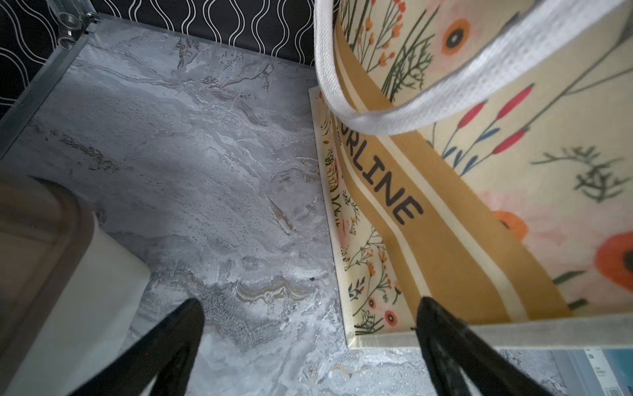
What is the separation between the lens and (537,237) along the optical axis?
0.097 meters

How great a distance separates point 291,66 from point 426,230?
0.380m

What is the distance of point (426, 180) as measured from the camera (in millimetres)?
141

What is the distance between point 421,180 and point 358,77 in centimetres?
8.9

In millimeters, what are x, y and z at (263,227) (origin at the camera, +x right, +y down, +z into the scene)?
(-59, 44, 268)

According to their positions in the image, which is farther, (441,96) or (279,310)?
(279,310)

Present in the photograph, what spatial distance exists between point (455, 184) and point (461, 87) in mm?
51

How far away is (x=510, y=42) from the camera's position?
81 millimetres

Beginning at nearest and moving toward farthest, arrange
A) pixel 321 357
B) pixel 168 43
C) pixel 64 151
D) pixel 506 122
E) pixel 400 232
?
pixel 506 122, pixel 400 232, pixel 321 357, pixel 64 151, pixel 168 43

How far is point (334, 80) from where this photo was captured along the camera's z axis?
0.177 meters

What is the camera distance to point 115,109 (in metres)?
0.284

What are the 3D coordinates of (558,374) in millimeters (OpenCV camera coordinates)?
(318, 225, 286)

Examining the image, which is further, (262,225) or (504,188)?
(262,225)

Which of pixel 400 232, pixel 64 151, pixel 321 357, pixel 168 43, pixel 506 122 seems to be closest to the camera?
pixel 506 122

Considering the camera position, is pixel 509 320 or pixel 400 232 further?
pixel 400 232

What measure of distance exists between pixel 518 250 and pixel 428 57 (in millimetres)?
102

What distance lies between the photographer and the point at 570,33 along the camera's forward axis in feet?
0.241

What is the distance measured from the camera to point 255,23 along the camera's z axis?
405 millimetres

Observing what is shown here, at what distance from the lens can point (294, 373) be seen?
0.699 feet

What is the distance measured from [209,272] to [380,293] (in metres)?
0.175

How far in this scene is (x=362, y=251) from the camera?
0.766 feet

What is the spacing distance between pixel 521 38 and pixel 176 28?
508 millimetres

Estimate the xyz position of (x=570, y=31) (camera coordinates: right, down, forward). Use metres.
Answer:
(0.086, -0.048, 0.073)
